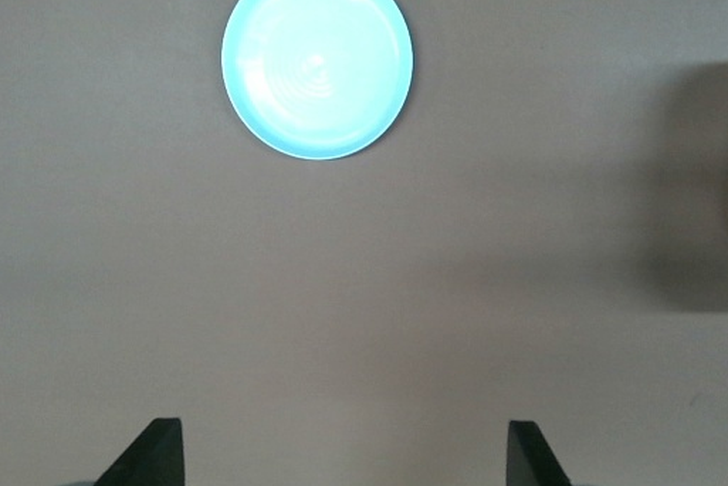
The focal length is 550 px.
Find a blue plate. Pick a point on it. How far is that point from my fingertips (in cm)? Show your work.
Where the fingertips would meet: at (344, 451), depth ≈ 16.4 cm
Blue plate: at (315, 56), depth ≈ 54.0 cm
Ahead = object depth − fingertip depth = 54.0 − 16.4 = 37.6 cm
Right of the fingertips ≈ -5.2 cm
Down from the fingertips ≈ -24.6 cm
Straight-line distance = √(ahead² + right² + down²) = √(37.6² + (-5.2)² + (-24.6)²) = 45.2 cm
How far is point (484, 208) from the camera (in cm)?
57.2
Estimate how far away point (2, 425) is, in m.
0.647
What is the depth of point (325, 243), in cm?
58.6
